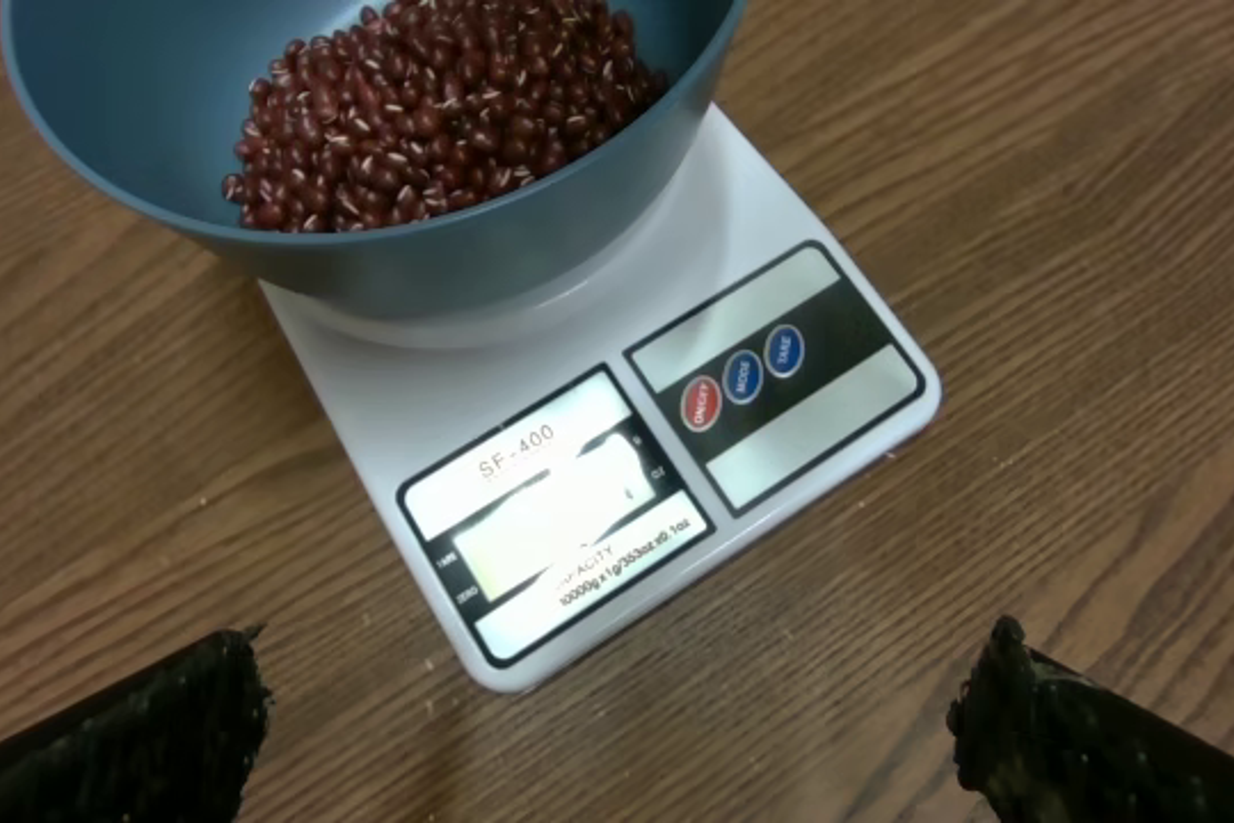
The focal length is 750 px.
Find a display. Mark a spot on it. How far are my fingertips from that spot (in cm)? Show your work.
Where the fingertips would meet: pixel (619, 676), depth ≈ 9.5 cm
Display: pixel (556, 510), depth ≈ 19.8 cm
Ahead = object depth − fingertip depth = 19.8 − 9.5 = 10.3 cm
Right of the fingertips ≈ -1.8 cm
Down from the fingertips ≈ -0.8 cm
Distance = √(ahead² + right² + down²) = √(10.3² + (-1.8)² + (-0.8)²) = 10.5 cm
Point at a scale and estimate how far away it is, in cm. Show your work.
Position in the image: (590, 430)
Edges: (372, 502), (831, 236)
Size in pixels = √((831 − 372)² + (502 − 236)²) = 531 px
Actual size ≈ 15.3 cm
Depth = focal length × actual size ÷ size in pixels = 750 × 15.3 ÷ 531 = 21.6 cm
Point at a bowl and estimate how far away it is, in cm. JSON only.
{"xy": [133, 69], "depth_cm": 18.7}
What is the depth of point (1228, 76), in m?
0.261
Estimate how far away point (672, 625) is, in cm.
20.3
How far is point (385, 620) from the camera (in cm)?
20.7
